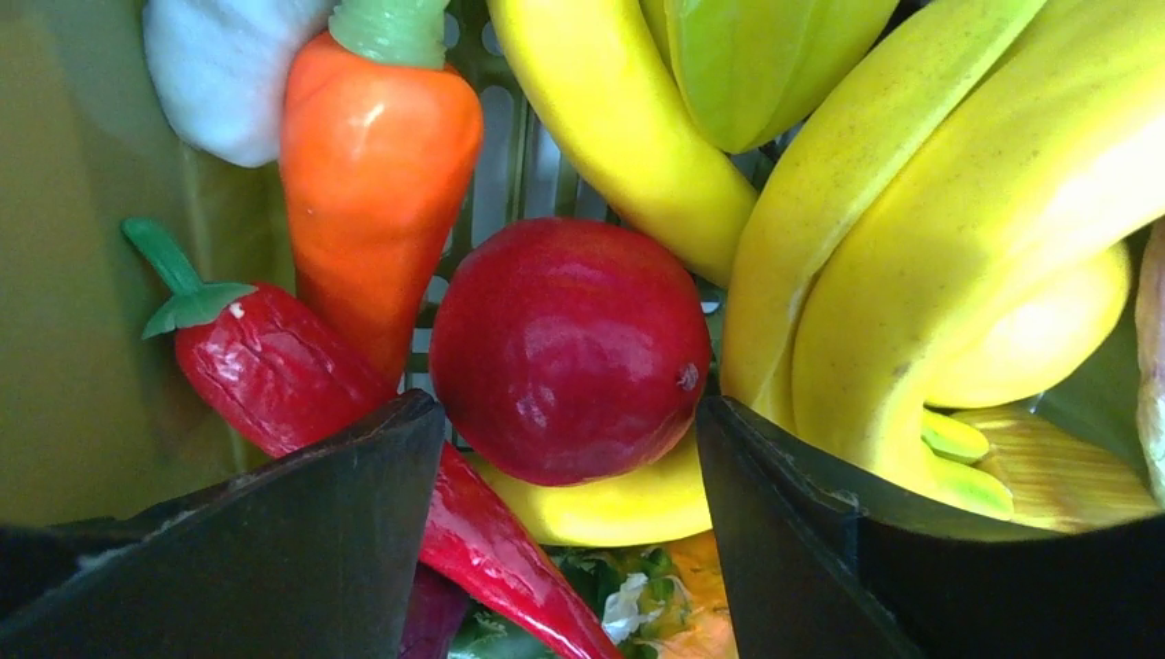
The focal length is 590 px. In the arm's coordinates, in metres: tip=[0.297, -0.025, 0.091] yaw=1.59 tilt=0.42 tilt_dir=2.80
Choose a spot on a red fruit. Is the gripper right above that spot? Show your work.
Red fruit: pixel (572, 346)
Going straight down, the gripper lands at: (567, 399)
Gap right in the picture ≈ -0.001 m
Gap up in the picture ≈ 0.021 m
Picture right, in the arm's axes = (cos(yaw), sin(yaw)) = (cos(1.59), sin(1.59)) = (-0.019, 1.000)
Picture up, in the arm's axes = (-sin(yaw), cos(yaw)) = (-1.000, -0.019)
Move = gap right * picture right + gap up * picture up = -0.001 * (-0.019, 1.000) + 0.021 * (-1.000, -0.019) = (-0.021, -0.001) m
Goal = tip + move = (0.297, -0.025) + (-0.021, -0.001) = (0.276, -0.026) m
Length of the move = sqrt((-0.021)^2 + (-0.001)^2) = 0.021 m
Lined up (within 0.02 m)? 0.021 >= 0.02, so no
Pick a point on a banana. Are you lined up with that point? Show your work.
Banana: pixel (596, 83)
Going straight down, the gripper lands at: (567, 399)
Gap right in the picture ≈ 0.008 m
Gap up in the picture ≈ 0.073 m
Picture right, in the arm's axes = (cos(yaw), sin(yaw)) = (cos(1.59), sin(1.59)) = (-0.019, 1.000)
Picture up, in the arm's axes = (-sin(yaw), cos(yaw)) = (-1.000, -0.019)
Move = gap right * picture right + gap up * picture up = 0.008 * (-0.019, 1.000) + 0.073 * (-1.000, -0.019) = (-0.073, 0.007) m
Goal = tip + move = (0.297, -0.025) + (-0.073, 0.007) = (0.224, -0.018) m
Length of the move = sqrt((-0.073)^2 + 0.007^2) = 0.073 m
Lined up (within 0.02 m)? 0.073 >= 0.02, so no
